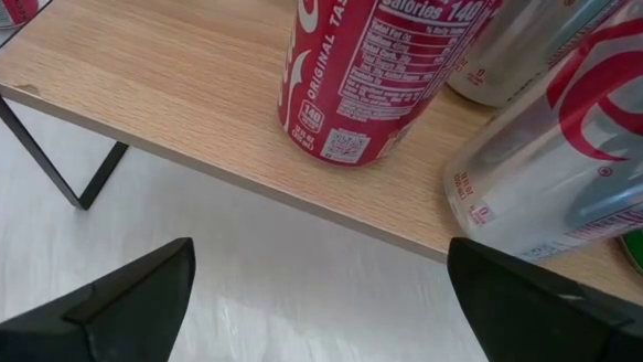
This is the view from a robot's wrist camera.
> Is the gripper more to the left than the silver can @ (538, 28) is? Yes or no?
Yes.
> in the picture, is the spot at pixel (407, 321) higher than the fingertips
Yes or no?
No.
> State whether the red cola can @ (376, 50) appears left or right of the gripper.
Right.
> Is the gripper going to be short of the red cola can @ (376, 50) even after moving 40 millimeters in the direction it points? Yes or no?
No.
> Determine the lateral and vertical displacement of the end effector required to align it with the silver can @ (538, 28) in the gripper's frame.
10.5 centimeters to the right, 7.3 centimeters up.
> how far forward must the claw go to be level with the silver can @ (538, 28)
Approximately 8.7 centimeters.
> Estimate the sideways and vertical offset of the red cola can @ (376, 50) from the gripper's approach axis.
1.7 centimeters to the right, 6.0 centimeters up.
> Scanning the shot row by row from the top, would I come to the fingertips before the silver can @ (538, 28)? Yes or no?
No.
